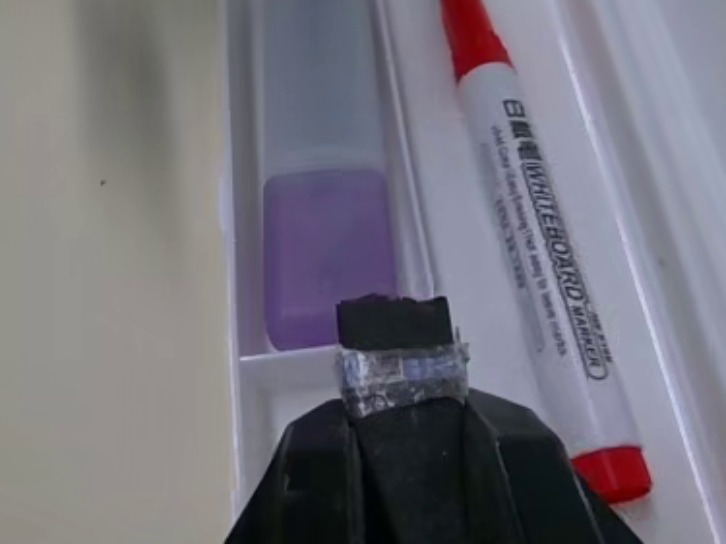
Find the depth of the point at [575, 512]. 7.0 centimetres
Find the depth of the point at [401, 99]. 18.9 centimetres
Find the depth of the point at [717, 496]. 14.2 centimetres
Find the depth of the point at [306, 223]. 16.0 centimetres
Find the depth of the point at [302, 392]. 15.4 centimetres
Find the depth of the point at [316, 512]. 7.0 centimetres
